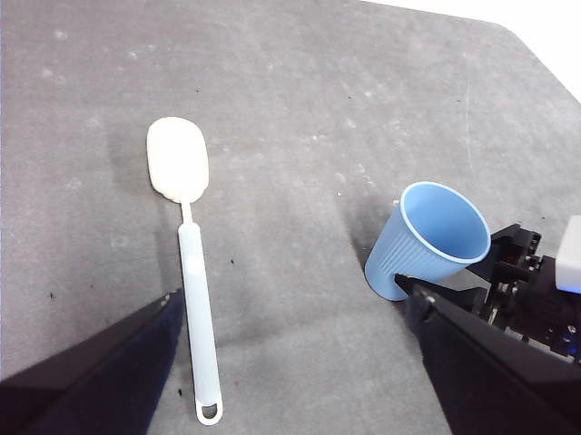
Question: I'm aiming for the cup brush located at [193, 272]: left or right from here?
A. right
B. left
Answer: B. left

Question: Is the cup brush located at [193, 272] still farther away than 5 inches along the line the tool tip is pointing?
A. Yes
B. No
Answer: A. Yes

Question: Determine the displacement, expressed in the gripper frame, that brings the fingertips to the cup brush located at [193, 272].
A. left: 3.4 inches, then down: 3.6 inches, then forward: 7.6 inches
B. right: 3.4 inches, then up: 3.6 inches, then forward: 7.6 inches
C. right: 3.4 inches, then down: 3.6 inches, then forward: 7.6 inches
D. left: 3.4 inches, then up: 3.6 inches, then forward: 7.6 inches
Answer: A. left: 3.4 inches, then down: 3.6 inches, then forward: 7.6 inches

